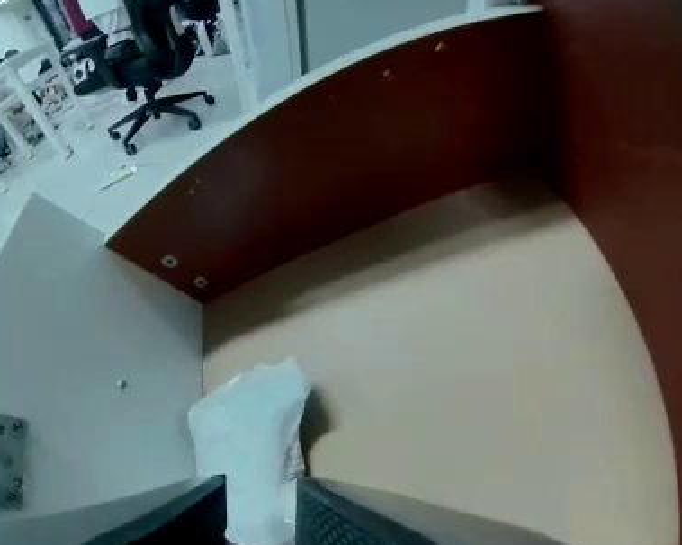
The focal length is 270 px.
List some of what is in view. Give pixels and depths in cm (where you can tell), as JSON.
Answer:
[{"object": "drawer floor", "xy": [488, 331], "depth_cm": 16.3}, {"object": "crumpled white tissue", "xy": [254, 454]}]

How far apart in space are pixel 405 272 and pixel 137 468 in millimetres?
220

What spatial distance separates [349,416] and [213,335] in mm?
133

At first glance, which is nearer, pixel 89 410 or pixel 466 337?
pixel 89 410

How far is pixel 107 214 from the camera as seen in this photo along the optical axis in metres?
0.951

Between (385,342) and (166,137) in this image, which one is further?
(166,137)

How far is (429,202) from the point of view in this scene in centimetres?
20.9

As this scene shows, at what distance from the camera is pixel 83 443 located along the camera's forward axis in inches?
3.30

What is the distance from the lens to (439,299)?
0.588 feet

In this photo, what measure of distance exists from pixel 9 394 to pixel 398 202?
0.868ft

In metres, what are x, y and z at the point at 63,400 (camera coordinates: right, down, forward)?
(-0.147, 0.062, 0.085)

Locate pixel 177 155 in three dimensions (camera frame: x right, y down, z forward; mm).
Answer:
(-780, -645, 1223)

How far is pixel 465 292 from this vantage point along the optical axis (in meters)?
0.177

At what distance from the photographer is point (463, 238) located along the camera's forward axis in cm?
19.3

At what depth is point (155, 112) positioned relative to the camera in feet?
4.369

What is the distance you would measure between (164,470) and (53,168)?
92.13 inches

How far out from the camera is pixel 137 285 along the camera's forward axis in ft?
0.553

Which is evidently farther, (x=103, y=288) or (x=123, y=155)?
(x=123, y=155)
